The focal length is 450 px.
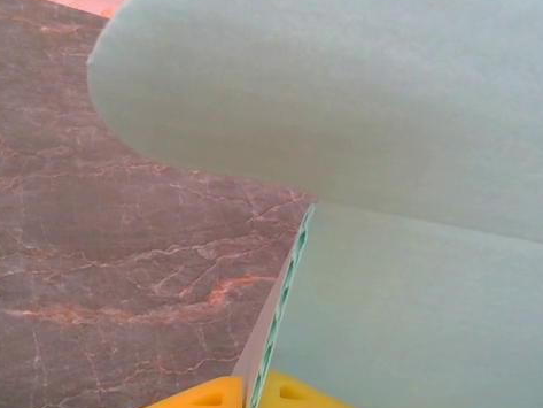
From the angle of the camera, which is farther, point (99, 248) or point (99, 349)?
point (99, 248)

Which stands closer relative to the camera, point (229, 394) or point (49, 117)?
point (229, 394)

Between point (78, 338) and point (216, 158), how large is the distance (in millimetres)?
162

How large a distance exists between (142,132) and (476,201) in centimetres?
5.1

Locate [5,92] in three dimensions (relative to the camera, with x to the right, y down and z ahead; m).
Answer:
(-0.182, -0.076, 0.298)

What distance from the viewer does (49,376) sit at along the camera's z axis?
17.6cm

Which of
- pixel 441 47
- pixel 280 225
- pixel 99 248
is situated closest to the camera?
pixel 441 47

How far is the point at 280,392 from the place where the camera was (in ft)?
0.27

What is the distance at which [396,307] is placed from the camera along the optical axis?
0.10 meters

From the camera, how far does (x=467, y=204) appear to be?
0.234 feet

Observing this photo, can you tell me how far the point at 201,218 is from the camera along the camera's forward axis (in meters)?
0.27

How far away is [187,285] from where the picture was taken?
0.752 feet

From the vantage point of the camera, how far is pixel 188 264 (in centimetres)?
23.9

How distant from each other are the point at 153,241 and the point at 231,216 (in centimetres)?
5.3

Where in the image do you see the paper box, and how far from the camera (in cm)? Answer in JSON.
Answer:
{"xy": [393, 128], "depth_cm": 6.1}

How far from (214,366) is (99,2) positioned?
0.37 metres

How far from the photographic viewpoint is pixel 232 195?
29.0 cm

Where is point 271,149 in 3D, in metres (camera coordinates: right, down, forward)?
(0.000, -0.008, 0.064)
